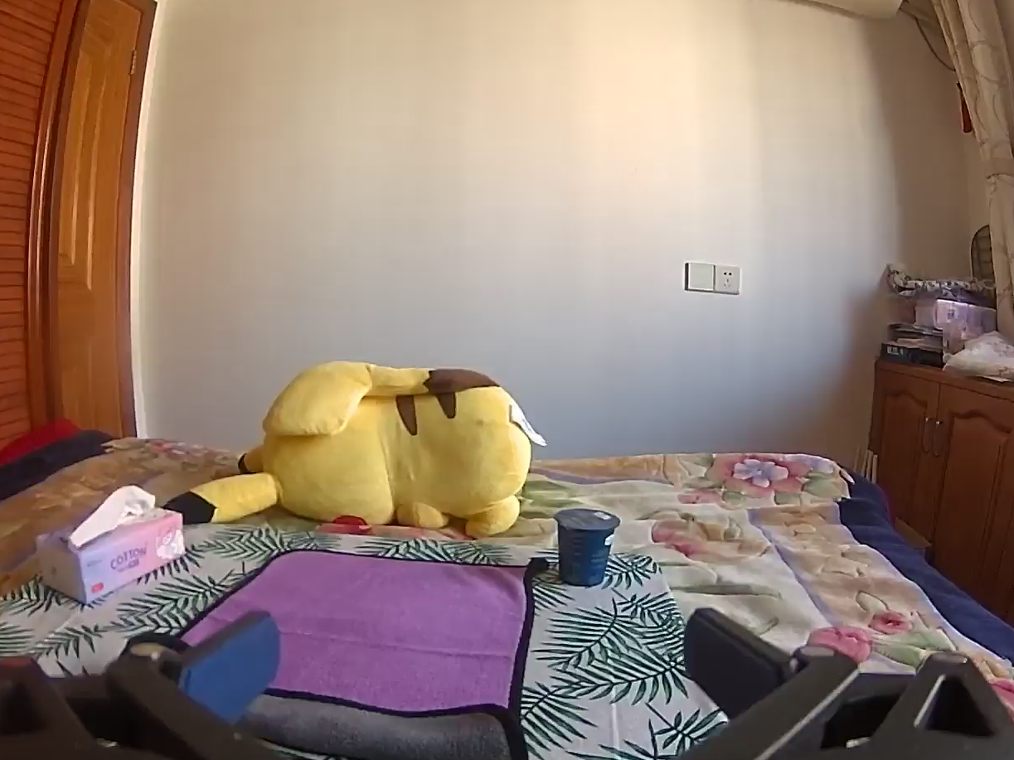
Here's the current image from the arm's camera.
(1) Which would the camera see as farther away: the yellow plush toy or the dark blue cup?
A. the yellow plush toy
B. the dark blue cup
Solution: A
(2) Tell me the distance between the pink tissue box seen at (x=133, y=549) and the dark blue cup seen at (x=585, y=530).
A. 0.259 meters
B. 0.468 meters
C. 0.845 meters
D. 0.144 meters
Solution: B
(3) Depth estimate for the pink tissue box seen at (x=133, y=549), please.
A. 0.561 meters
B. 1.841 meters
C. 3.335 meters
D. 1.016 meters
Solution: A
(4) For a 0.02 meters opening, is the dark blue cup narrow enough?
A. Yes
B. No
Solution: B
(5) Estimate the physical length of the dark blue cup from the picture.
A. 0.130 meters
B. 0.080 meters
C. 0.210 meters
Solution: B
